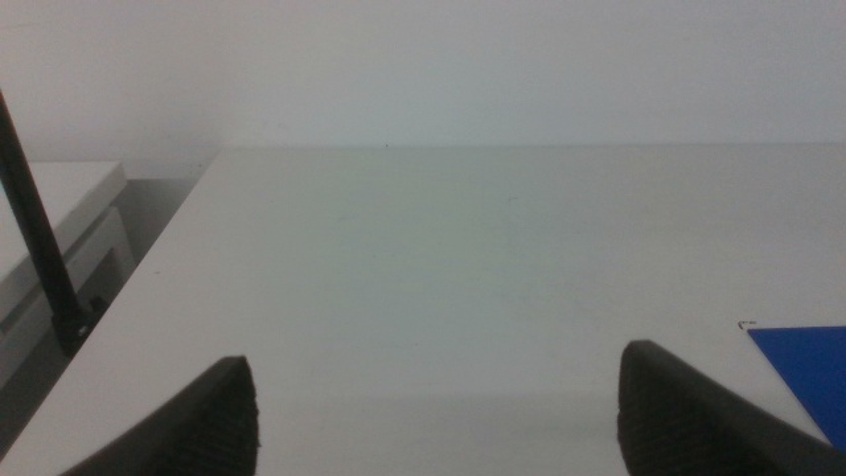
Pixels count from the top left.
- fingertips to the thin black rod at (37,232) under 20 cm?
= nope
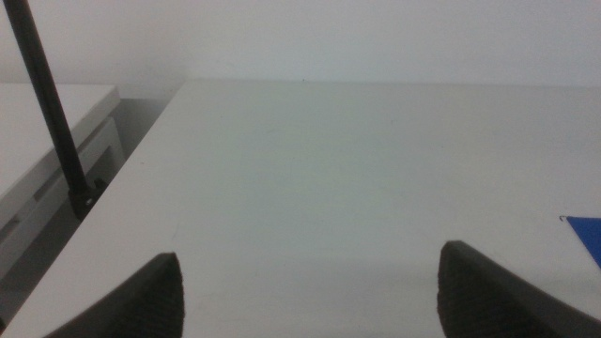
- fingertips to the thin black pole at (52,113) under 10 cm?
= nope
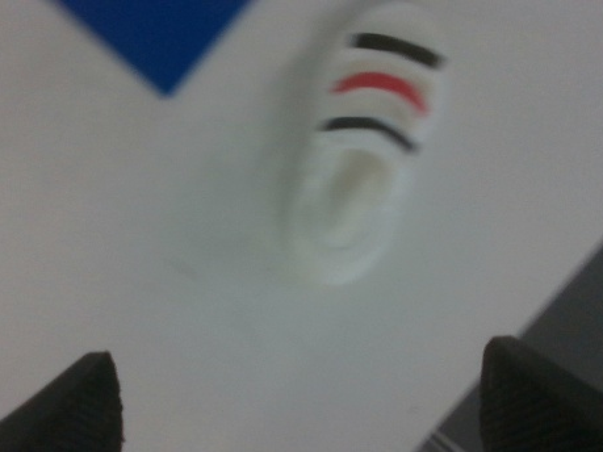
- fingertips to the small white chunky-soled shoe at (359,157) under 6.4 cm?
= nope
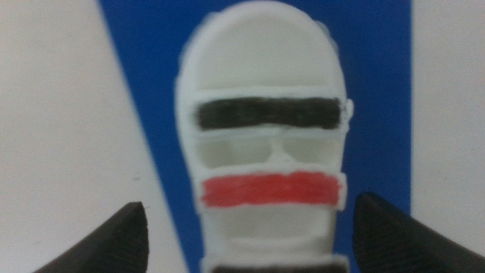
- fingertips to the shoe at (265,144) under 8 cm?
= yep
